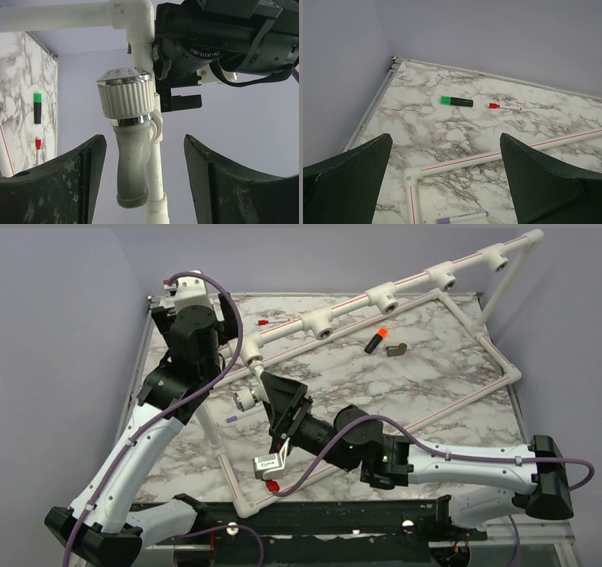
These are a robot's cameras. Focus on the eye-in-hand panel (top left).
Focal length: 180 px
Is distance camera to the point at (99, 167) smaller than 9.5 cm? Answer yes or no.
No
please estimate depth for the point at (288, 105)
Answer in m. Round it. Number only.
0.76
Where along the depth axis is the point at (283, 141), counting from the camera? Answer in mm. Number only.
728
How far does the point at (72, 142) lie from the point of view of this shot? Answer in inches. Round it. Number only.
30
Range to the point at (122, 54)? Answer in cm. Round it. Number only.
84
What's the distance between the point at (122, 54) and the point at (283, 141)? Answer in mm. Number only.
774
